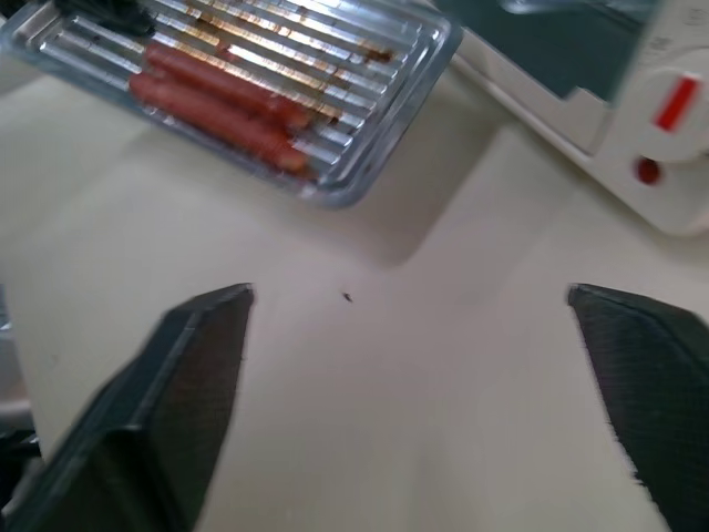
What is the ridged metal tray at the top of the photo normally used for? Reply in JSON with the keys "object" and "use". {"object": "ridged metal tray", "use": "holding or cooking food"}
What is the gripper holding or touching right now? Nothing, it's empty
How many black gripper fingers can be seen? Two fingers
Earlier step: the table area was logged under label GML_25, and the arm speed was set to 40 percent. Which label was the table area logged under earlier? The table area was logged under the label GML_25.
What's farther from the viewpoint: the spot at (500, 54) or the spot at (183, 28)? spot at (183, 28)
